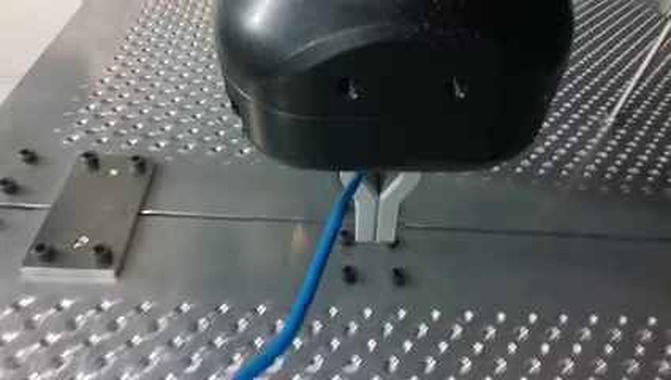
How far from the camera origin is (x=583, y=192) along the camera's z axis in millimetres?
383

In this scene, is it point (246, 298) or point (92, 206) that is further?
point (92, 206)

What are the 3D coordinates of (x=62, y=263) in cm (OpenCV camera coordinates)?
(-15.2, 3.2, 26.3)

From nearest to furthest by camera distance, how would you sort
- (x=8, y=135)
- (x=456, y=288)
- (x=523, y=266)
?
1. (x=456, y=288)
2. (x=523, y=266)
3. (x=8, y=135)

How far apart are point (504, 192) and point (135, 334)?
0.272 m

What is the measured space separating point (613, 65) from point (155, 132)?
518 millimetres

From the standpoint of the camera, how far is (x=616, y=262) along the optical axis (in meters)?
0.331

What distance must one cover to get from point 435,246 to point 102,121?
0.263 metres

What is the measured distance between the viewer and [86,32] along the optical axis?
457 millimetres

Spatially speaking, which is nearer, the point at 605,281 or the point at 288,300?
the point at 288,300

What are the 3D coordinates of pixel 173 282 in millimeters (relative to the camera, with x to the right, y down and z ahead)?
(-94, 43, 270)

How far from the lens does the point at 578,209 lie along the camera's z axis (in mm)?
367

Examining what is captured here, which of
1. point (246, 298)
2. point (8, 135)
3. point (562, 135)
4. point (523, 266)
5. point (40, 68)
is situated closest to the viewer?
point (246, 298)

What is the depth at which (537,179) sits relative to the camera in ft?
1.269

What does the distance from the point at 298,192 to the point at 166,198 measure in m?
0.087

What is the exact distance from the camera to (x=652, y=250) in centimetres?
34.5

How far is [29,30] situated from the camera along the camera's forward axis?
1.478 feet

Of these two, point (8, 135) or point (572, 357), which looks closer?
point (572, 357)

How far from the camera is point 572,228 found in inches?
13.77

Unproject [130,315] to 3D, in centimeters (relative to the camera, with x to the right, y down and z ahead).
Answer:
(-10.9, 5.8, 25.1)

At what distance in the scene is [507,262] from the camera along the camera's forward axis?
31.7cm

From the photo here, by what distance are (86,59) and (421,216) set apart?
32.3 centimetres

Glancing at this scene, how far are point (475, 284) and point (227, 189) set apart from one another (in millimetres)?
175
